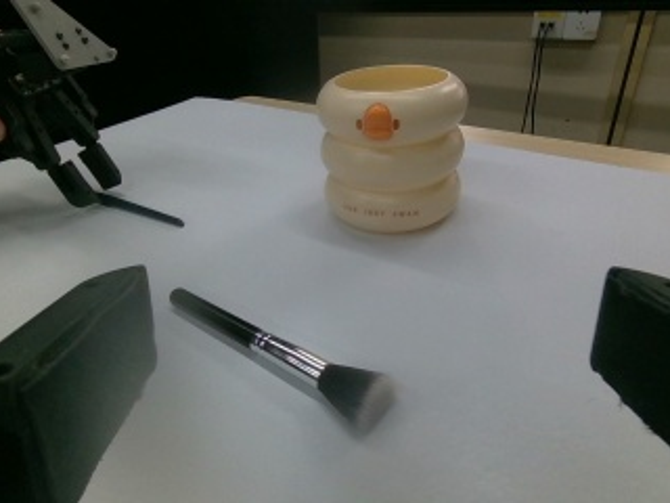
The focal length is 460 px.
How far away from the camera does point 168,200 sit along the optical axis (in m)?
0.403

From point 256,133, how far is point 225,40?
2.255ft

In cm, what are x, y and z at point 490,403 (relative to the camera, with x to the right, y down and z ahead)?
(6.9, 6.7, 20.0)

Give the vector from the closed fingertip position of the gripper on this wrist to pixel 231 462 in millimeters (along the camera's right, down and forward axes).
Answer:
(-50, 80, 74)

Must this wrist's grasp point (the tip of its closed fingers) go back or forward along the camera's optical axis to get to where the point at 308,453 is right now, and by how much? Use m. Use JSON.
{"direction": "forward", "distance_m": 0.074}

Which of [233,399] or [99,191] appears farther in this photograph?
[99,191]

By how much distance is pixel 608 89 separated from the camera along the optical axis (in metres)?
1.300

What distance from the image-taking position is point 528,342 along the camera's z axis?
228 mm

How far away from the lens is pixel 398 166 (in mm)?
290

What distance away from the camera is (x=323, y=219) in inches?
13.89

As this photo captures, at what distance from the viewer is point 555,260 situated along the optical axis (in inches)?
11.21

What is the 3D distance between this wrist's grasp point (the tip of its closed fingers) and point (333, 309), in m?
0.153

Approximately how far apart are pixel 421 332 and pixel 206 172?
29.7 centimetres

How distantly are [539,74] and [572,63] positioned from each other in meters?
0.092

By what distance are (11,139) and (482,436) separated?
1.229 ft

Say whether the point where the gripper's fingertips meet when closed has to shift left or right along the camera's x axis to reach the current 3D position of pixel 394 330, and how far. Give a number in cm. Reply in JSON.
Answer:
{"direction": "right", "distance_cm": 2.4}

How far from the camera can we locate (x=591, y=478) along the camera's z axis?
0.169m

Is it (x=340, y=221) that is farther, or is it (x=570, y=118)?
(x=570, y=118)

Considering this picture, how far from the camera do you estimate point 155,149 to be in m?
0.521

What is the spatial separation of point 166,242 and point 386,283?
0.568 ft

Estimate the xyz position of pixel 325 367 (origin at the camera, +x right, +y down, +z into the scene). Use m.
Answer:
(-0.004, 0.054, 0.210)

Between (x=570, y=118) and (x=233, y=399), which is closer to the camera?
(x=233, y=399)

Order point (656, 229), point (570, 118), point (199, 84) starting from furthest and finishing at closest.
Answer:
point (570, 118), point (199, 84), point (656, 229)

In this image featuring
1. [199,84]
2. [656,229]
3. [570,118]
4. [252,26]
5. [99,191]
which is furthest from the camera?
[570,118]

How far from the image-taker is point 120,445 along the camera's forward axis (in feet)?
0.645

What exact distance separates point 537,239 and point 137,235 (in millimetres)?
295

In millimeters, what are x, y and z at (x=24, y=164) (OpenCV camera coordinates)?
(-358, -100, 515)
